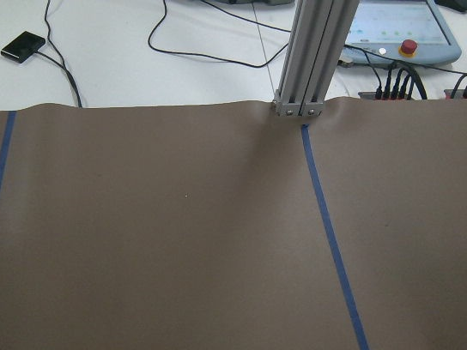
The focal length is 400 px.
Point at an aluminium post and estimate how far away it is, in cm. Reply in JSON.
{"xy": [306, 60], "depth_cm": 49.5}
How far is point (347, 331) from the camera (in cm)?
42.5
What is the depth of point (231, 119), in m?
0.57
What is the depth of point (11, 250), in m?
0.44
